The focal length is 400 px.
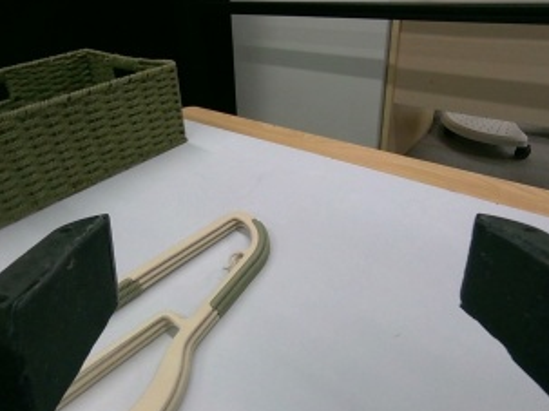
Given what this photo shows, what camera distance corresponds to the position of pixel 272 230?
15.88 inches

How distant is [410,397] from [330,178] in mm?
282

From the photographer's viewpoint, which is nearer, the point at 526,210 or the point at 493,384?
the point at 493,384

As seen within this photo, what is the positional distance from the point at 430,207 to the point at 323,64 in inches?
50.85

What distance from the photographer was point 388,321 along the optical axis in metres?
0.301

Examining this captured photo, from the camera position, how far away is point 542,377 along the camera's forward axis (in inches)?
3.06

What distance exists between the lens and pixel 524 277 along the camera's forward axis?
8.0 centimetres

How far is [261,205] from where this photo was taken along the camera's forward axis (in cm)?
44.5

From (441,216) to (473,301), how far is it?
13.34 inches

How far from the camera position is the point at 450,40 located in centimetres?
131.7

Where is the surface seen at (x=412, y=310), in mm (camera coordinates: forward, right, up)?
(309, 105, -81)

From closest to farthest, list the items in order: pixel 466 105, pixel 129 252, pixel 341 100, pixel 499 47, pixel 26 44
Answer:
pixel 129 252 → pixel 26 44 → pixel 499 47 → pixel 466 105 → pixel 341 100

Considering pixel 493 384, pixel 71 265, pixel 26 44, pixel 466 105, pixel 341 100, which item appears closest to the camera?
pixel 71 265

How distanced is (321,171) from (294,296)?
21.9 centimetres

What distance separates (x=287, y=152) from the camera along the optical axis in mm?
556

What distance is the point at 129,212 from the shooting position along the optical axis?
1.461ft

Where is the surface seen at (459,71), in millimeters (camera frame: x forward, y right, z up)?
(1344, 615, 448)

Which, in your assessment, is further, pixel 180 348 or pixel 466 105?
pixel 466 105

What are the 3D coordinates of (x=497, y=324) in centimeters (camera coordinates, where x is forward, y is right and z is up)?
(8.8, 4.9, -2.6)

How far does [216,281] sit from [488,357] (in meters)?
0.212

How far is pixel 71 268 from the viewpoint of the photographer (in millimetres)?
74

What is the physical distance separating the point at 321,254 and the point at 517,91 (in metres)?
1.217

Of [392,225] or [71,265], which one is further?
[392,225]
